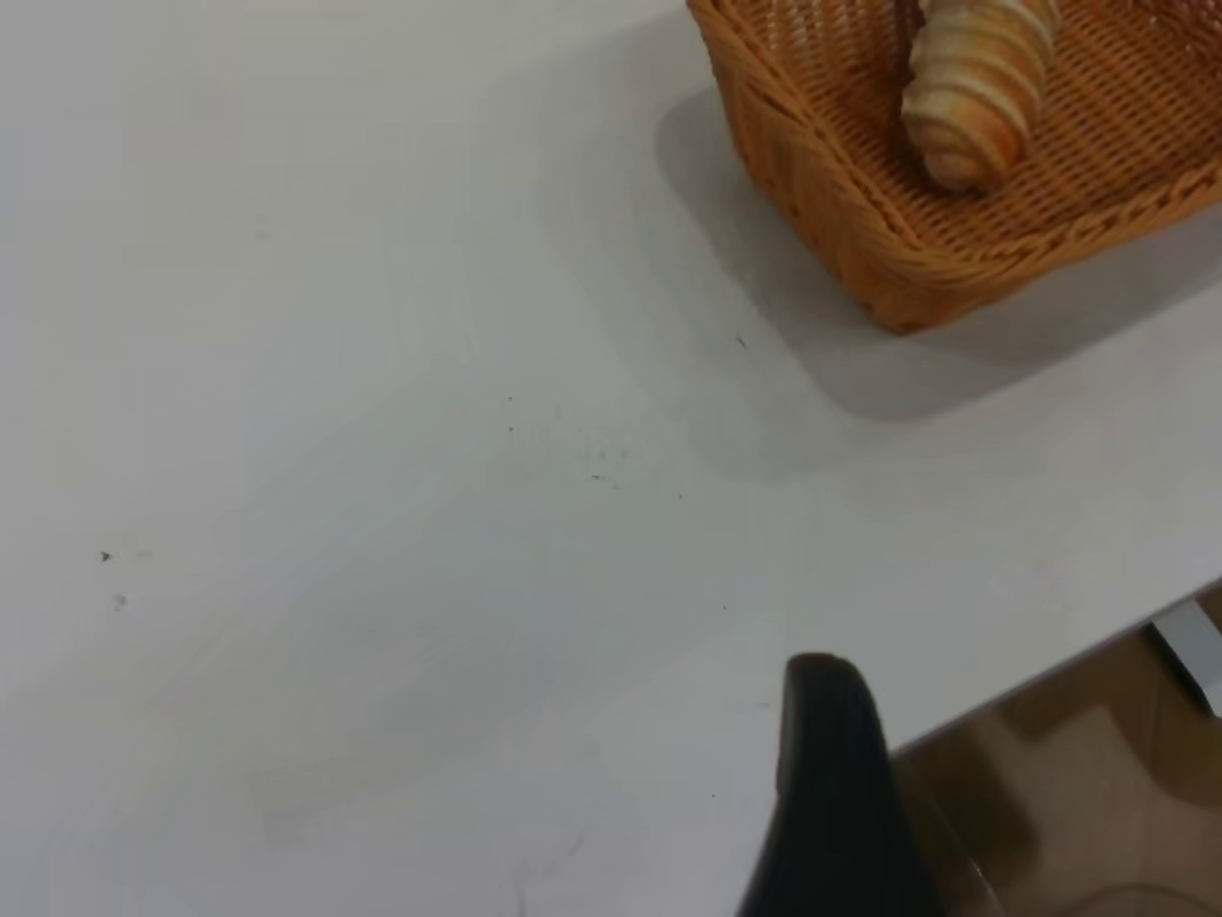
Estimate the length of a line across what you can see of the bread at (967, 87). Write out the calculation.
Actual size ≈ 5.6 cm
Edges: (914, 78), (1043, 102)
Apparent size = √((1043 - 914)² + (102 - 78)²) = 131 px
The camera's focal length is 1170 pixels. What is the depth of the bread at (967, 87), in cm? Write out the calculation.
Depth = focal length × actual size / apparent size = 1170 × 5.6 / 131 = 50.0 cm
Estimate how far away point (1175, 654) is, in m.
1.189
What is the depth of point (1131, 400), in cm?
49.2
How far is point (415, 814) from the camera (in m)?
0.412
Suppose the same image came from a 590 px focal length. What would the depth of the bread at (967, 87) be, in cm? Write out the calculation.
Depth = focal length × actual size / apparent size = 590 × 5.6 / 131 = 25.2 cm
